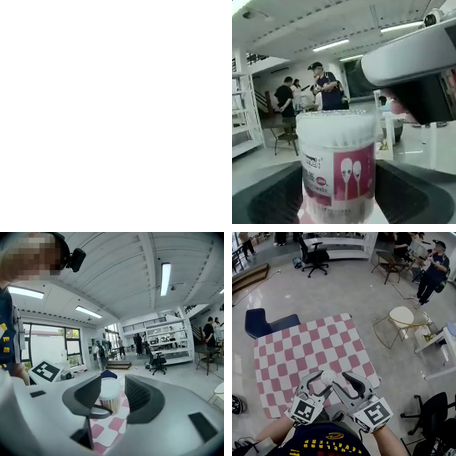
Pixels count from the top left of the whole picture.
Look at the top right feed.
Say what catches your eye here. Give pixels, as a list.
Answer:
- container [340, 171]

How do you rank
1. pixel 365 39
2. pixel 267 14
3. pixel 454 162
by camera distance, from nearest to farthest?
pixel 454 162
pixel 267 14
pixel 365 39

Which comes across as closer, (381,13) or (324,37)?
(381,13)

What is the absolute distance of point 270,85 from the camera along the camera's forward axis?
223.45 inches

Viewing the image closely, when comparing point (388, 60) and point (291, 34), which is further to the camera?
point (291, 34)

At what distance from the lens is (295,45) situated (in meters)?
4.277

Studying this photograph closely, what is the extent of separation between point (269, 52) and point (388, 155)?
4.624m

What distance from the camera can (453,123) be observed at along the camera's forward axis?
263.9cm

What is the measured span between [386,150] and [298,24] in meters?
3.226

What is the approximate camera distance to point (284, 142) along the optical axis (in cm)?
339.8

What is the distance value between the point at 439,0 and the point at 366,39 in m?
2.891

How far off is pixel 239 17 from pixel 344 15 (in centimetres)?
238.9

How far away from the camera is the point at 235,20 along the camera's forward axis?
202.0 cm

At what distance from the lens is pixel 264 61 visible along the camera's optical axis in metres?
5.211

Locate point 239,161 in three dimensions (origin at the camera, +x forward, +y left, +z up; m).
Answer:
(2.440, 2.147, -1.094)

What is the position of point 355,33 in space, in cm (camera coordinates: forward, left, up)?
(424.9, -42.4, 264.6)

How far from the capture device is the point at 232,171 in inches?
80.25

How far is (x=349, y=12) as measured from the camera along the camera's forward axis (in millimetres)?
2819
